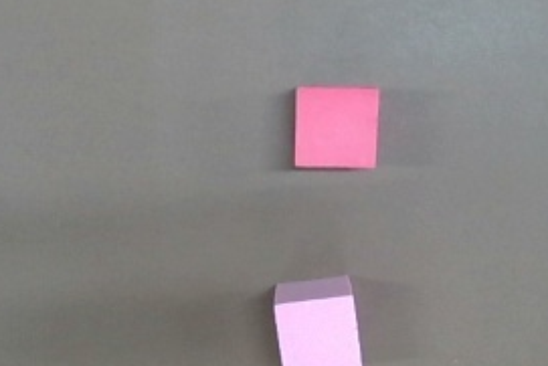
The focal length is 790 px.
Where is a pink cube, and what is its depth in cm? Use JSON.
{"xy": [314, 310], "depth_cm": 58.8}
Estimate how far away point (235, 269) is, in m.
0.649
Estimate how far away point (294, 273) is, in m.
0.646
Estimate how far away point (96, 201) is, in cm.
64.9
